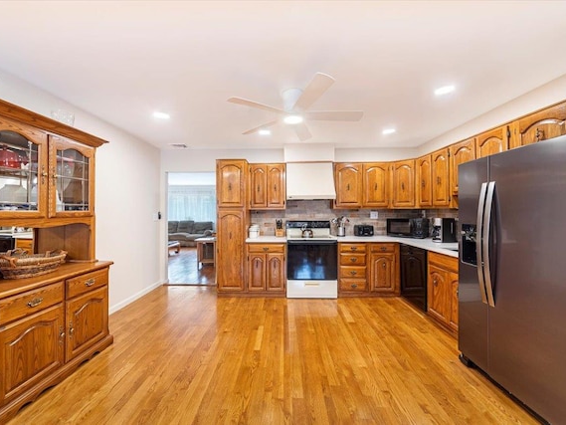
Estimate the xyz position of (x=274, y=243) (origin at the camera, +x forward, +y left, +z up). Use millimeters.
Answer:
(4232, 153, -495)

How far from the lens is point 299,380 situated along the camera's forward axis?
212cm

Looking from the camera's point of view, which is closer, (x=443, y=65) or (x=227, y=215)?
(x=443, y=65)

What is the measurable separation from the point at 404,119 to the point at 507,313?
7.90 ft

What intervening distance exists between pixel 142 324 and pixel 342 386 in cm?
238

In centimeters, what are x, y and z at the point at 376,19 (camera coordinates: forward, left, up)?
(160, -55, 115)

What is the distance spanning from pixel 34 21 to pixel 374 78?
241 centimetres

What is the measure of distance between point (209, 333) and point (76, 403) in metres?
1.28

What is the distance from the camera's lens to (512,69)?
86.7 inches

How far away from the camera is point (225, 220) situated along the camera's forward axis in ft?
13.9

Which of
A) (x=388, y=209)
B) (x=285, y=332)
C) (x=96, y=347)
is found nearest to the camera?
(x=96, y=347)

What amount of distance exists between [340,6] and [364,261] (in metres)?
3.46

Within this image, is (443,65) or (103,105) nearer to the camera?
(443,65)

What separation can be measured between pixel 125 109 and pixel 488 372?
13.8 ft

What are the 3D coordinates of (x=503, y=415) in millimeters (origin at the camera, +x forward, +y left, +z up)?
(1811, -1464, -1350)

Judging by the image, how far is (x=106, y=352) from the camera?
246 centimetres

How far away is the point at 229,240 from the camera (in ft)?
13.9

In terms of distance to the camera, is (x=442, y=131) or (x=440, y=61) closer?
(x=440, y=61)

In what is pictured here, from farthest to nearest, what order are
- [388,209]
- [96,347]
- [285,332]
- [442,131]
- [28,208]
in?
1. [388,209]
2. [442,131]
3. [285,332]
4. [96,347]
5. [28,208]

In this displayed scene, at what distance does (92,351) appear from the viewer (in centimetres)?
232

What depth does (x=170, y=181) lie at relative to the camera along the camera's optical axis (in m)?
9.77

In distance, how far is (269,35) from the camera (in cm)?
171

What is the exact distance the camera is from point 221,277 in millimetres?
4231
